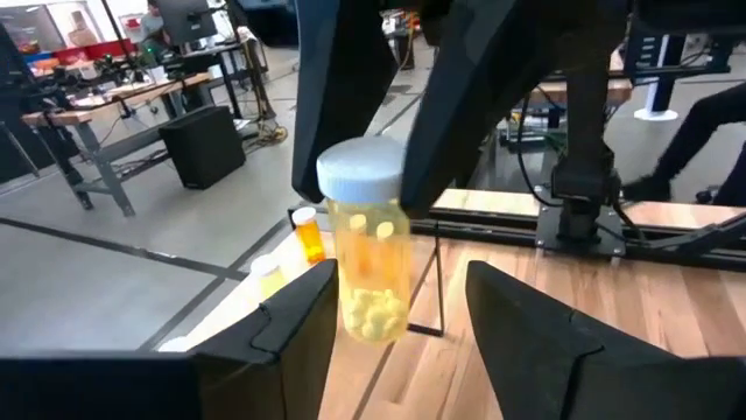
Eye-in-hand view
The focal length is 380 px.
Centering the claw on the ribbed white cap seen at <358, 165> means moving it 0.6in to the left and 1.3in up.
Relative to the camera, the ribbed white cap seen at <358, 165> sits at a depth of 3.8in.
